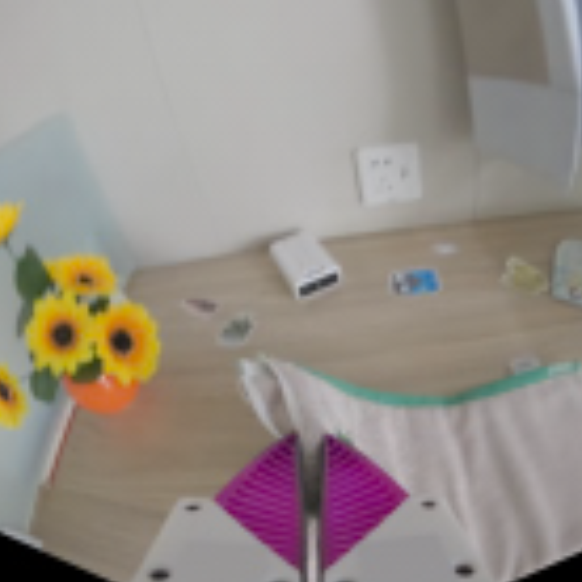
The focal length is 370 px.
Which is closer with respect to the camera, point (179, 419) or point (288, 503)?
point (288, 503)

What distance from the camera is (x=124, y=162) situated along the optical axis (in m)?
0.50

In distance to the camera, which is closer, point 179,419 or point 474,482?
point 474,482

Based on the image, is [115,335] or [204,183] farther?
[204,183]

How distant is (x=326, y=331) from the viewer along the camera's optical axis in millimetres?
432

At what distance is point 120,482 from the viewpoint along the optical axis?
330 mm

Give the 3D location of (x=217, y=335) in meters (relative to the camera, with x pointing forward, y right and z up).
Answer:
(0.467, -0.095, -0.056)

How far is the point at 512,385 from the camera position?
0.29m

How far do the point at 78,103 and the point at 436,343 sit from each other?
0.59m

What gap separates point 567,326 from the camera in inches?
13.38

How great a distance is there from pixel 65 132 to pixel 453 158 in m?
0.57

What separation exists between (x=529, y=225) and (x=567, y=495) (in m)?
0.43

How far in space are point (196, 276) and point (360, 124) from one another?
33.6cm

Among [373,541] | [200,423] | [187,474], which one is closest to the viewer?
[373,541]

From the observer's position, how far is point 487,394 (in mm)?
292

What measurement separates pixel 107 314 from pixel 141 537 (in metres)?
0.22

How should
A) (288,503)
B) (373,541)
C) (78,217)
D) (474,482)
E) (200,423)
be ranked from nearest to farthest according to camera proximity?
(373,541) → (288,503) → (474,482) → (200,423) → (78,217)

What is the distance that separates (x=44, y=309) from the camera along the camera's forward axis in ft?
0.85

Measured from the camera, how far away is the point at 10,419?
0.25 metres

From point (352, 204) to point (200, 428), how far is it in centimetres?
36.8

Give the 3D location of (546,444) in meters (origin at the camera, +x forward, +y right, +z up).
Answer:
(0.236, 0.215, -0.131)

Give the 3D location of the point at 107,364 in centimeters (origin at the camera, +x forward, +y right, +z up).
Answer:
(27.2, -15.1, -5.9)

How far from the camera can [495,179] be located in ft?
1.57
